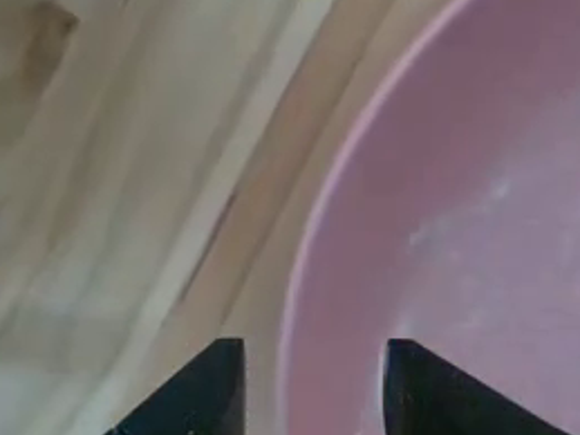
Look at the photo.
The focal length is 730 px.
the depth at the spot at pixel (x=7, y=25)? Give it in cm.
around 13.8 centimeters
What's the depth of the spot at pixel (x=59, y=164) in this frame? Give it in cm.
around 14.7 centimeters
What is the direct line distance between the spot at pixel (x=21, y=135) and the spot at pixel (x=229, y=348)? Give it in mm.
around 72 millimeters
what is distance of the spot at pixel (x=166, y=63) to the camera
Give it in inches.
around 5.9 inches
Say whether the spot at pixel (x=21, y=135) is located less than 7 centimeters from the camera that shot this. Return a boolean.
false
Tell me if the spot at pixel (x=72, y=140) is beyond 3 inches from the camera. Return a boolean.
true
